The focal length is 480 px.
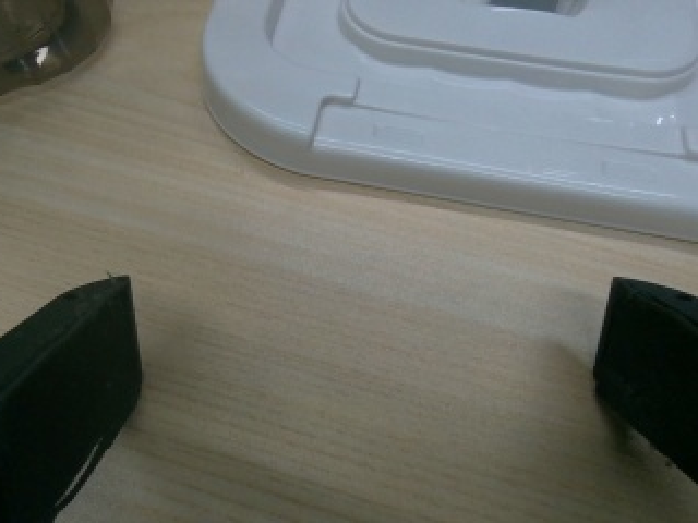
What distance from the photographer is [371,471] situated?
0.090 metres

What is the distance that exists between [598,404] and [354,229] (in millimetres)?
63

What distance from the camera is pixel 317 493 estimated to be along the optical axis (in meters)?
0.087

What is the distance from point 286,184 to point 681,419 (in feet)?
0.297

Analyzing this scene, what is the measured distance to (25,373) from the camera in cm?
5.3

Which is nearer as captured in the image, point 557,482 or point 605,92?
point 557,482

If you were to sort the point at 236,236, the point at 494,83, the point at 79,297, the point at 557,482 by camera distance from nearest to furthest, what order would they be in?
the point at 79,297 < the point at 557,482 < the point at 236,236 < the point at 494,83

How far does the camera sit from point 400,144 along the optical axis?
115 millimetres

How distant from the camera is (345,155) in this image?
4.51 inches

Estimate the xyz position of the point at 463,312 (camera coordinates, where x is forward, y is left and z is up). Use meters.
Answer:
(0.105, -0.025, -0.011)

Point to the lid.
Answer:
(518,120)

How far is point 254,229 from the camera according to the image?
112mm

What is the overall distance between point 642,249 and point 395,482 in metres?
0.078

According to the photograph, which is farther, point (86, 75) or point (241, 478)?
point (86, 75)

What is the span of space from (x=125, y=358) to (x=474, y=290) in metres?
0.072

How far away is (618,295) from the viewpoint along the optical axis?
0.080 meters

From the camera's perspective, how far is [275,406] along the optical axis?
94 millimetres

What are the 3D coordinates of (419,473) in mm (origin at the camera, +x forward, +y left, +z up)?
(90, -13, -40)
